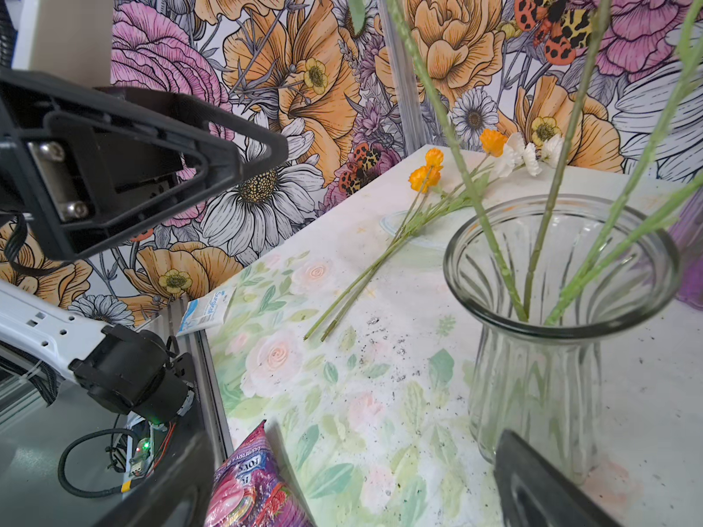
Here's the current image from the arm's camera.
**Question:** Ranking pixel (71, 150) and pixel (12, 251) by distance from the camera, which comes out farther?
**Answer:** pixel (12, 251)

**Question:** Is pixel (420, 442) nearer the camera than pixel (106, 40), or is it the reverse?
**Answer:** pixel (106, 40)

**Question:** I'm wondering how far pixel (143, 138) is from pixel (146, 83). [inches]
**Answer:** 22.4

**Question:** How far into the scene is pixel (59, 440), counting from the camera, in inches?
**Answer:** 19.6

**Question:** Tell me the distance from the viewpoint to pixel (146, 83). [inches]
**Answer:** 21.5

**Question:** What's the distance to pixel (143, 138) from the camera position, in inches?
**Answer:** 4.8

